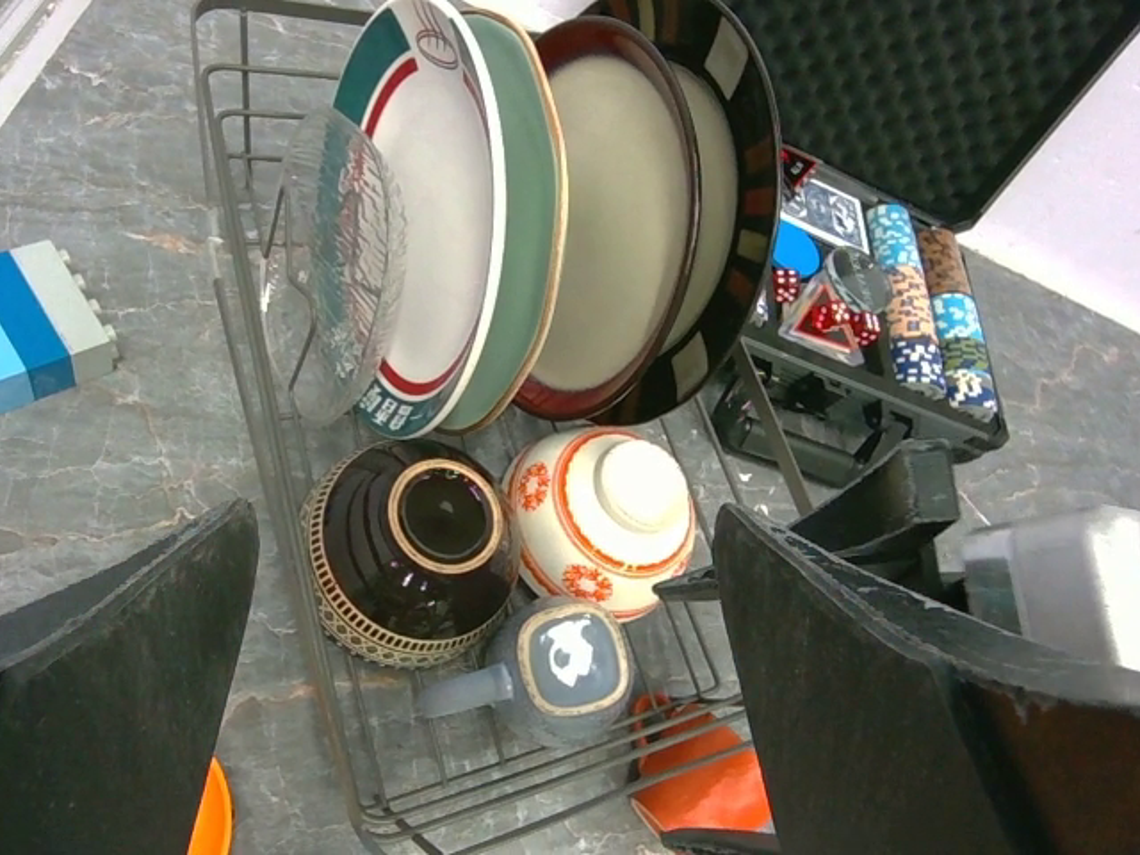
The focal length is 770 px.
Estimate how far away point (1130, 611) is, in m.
0.111
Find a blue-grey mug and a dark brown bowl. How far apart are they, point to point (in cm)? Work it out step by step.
Blue-grey mug: pixel (553, 681), depth ≈ 30.3 cm
Dark brown bowl: pixel (407, 524), depth ≈ 32.6 cm
Difference in the image plane ≈ 8.4 cm
Depth difference = 32.6 − 30.3 = 2.3 cm
Total distance = √(difference in the image plane² + depth difference²) = √(8.4² + 2.3²) = 8.7 cm
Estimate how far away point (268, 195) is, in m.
0.476
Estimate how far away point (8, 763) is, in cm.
7.1
